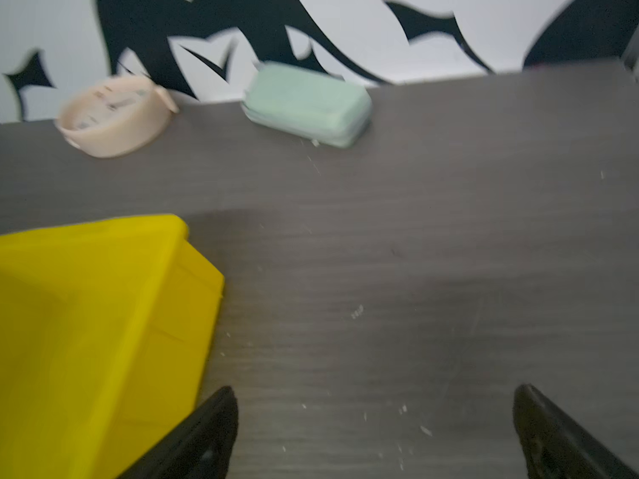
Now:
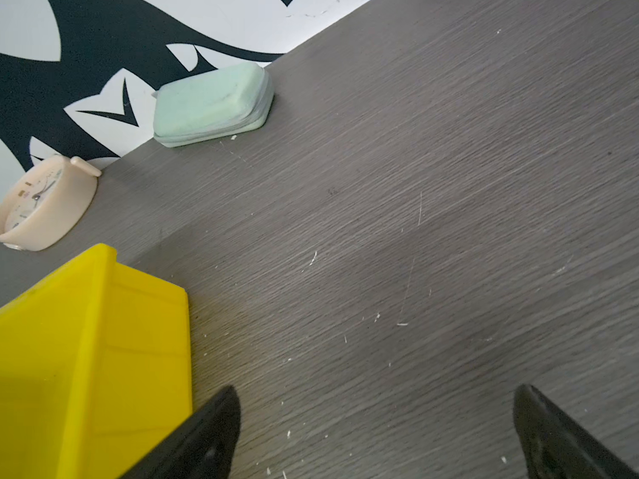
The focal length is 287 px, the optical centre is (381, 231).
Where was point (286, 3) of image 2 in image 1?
[409, 38]
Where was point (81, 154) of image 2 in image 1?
[166, 84]
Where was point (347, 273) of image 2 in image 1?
[385, 345]
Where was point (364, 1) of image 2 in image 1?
[480, 72]
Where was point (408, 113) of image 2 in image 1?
[490, 209]
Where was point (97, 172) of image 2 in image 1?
[175, 109]
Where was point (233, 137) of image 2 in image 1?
[315, 142]
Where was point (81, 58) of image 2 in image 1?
[205, 5]
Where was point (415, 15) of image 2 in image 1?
[523, 111]
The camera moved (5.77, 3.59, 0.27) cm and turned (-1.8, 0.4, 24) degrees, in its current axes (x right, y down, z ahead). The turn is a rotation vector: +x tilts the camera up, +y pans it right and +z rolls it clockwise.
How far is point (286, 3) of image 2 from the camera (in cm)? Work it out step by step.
Match in image 1: (409, 38)
Lens distortion: small, but non-square pixels can throw off triangulation
Depth by eye ≈ 39.5 cm
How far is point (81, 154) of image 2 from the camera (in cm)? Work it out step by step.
Match in image 1: (166, 84)
Lens distortion: small, but non-square pixels can throw off triangulation
Depth by eye ≈ 44.8 cm
